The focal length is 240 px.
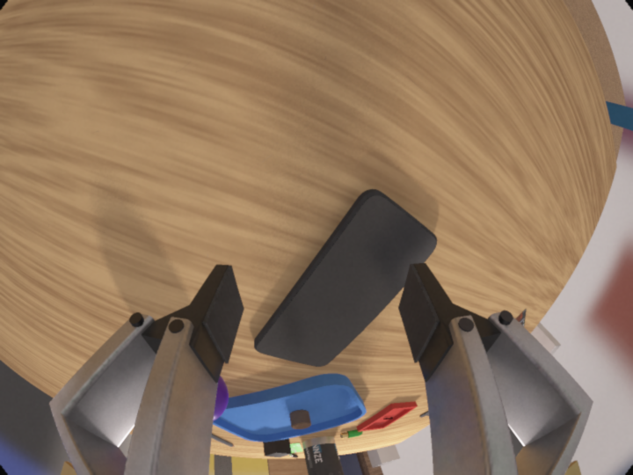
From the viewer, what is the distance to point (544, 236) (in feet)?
0.679

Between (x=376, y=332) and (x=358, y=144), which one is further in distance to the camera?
(x=376, y=332)

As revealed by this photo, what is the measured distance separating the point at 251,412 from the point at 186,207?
0.857 ft

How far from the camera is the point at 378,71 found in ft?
0.356

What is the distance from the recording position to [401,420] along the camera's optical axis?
377 mm

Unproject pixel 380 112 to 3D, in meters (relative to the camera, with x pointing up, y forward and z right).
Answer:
(0.070, 0.120, 0.036)

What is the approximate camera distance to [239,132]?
4.42 inches

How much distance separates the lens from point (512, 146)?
14.4 centimetres

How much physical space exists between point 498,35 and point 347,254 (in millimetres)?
208

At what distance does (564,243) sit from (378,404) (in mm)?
384

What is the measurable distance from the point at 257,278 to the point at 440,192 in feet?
0.451

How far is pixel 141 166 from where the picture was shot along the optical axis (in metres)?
0.107

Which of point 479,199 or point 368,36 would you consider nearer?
point 368,36

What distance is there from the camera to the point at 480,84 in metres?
0.117

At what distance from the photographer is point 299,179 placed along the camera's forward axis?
13.0 cm

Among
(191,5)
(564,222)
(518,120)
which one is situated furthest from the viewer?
(564,222)

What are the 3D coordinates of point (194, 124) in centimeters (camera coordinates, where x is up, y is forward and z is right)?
(5.8, 10.5, -6.3)
